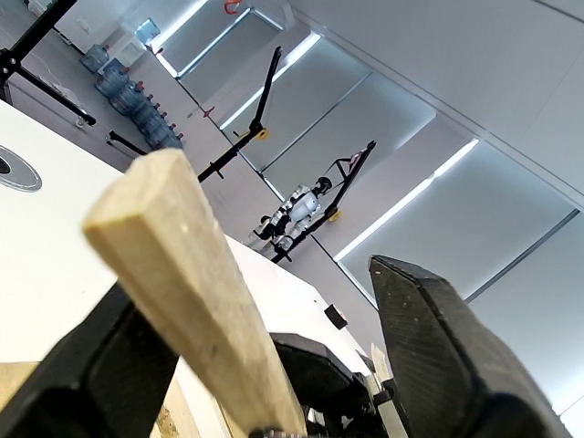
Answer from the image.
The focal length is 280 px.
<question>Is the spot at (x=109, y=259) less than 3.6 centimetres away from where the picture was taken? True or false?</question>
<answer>False.</answer>
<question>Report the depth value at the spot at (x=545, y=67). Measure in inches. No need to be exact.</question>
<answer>65 inches.</answer>
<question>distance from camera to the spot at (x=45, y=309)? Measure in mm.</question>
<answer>182 millimetres.</answer>
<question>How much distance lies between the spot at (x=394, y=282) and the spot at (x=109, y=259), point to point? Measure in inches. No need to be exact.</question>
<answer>3 inches.</answer>
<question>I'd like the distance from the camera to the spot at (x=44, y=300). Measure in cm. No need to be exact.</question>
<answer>19 centimetres.</answer>
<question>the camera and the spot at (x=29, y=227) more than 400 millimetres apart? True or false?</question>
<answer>False.</answer>
